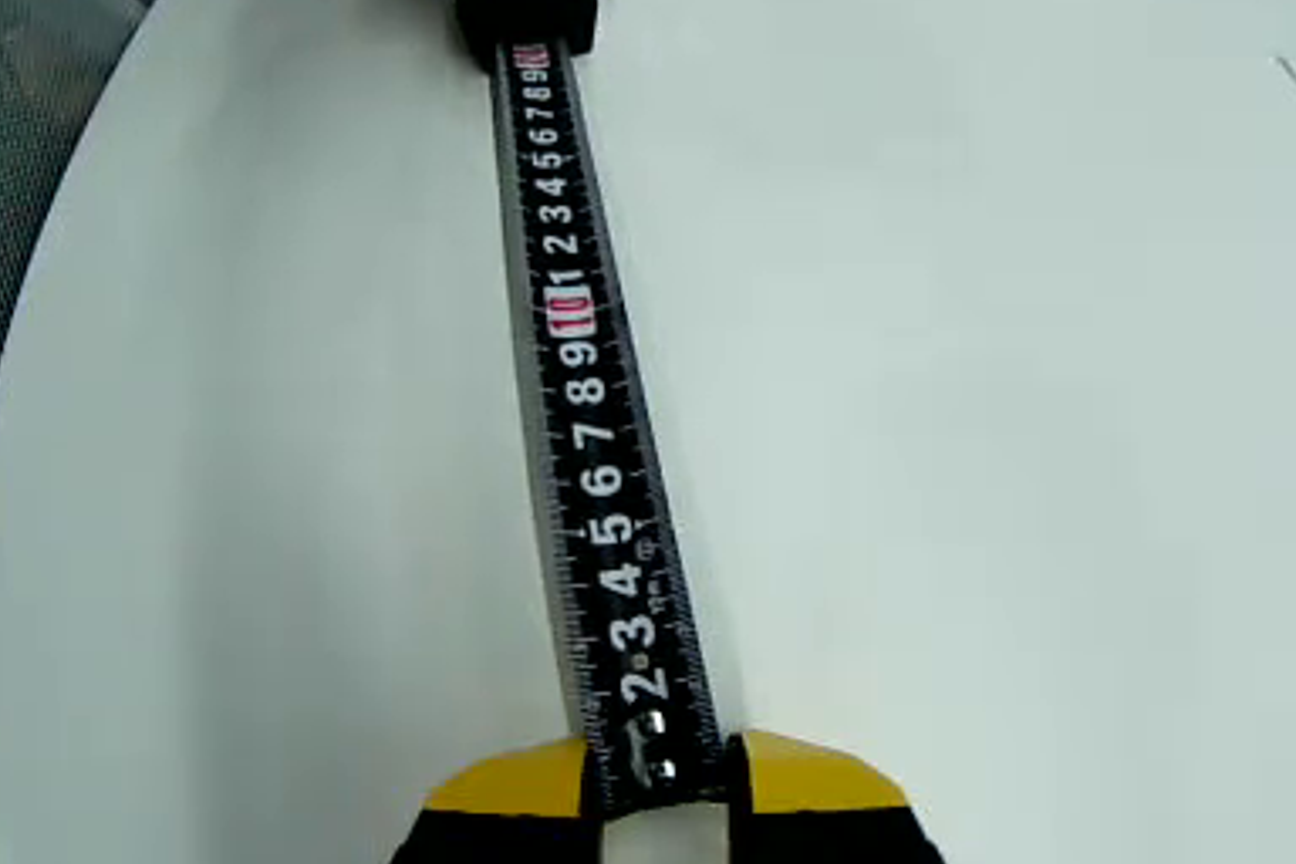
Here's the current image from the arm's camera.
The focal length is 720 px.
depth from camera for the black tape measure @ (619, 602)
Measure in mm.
Around 125 mm.
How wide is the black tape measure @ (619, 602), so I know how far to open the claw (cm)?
About 2.3 cm, judging by the image.
